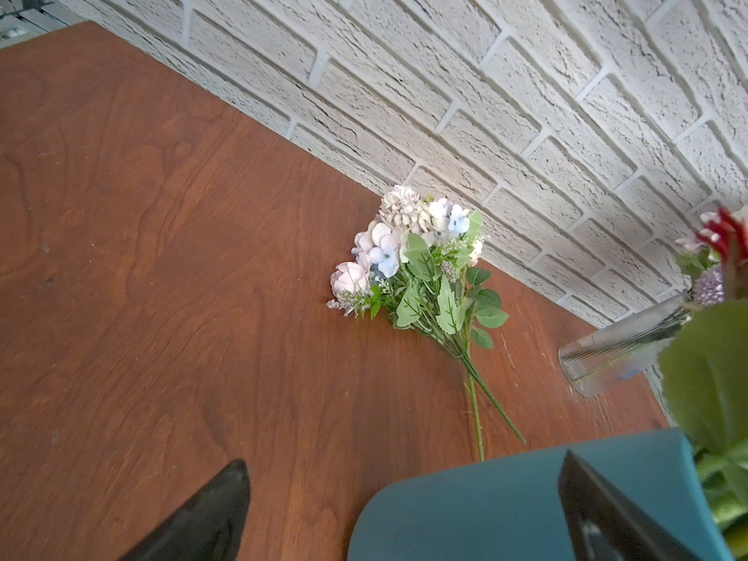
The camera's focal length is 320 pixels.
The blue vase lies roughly 8 cm from the fingertips.
